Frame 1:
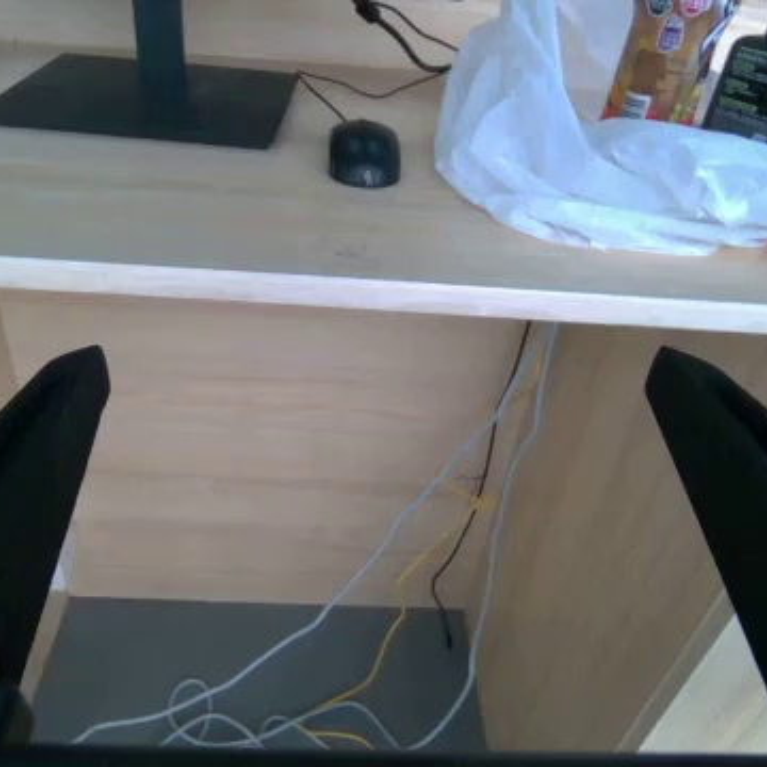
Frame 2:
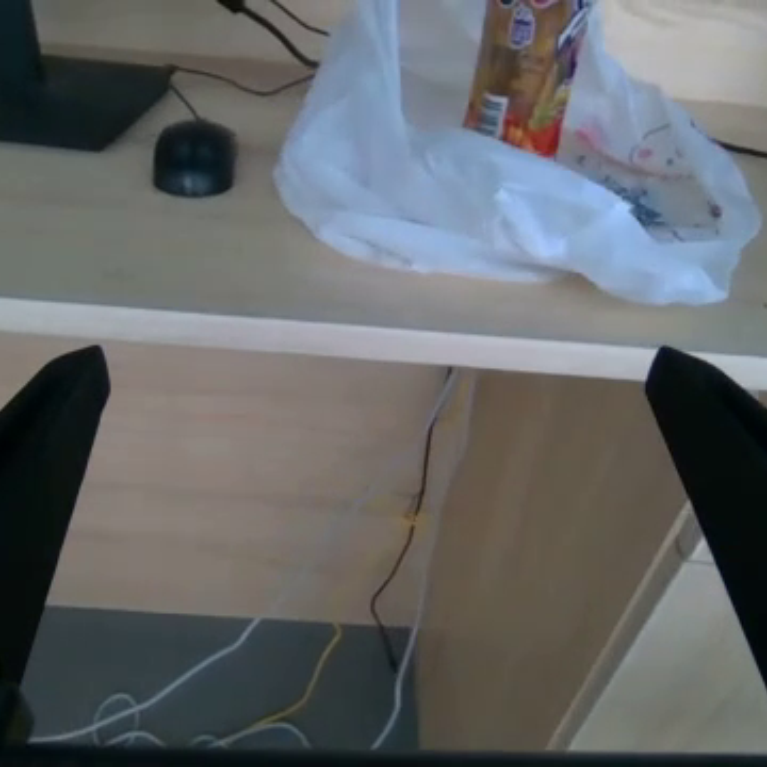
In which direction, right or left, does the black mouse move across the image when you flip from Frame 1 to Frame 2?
Left.
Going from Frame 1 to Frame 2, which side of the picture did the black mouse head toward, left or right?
Left.
